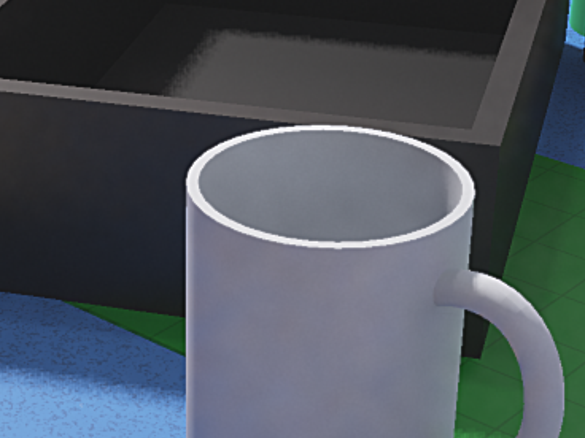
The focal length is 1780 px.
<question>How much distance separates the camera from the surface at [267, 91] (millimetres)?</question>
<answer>768 millimeters</answer>
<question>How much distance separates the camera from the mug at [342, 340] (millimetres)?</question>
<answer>452 millimeters</answer>
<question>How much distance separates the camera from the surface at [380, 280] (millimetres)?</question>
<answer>446 millimeters</answer>
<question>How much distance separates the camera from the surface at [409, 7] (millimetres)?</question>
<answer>840 millimeters</answer>
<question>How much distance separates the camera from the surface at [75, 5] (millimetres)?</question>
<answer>730 millimeters</answer>
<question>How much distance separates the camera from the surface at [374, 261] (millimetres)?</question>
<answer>443 millimeters</answer>
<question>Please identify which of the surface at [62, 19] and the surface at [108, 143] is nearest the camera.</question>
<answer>The surface at [108, 143]</answer>
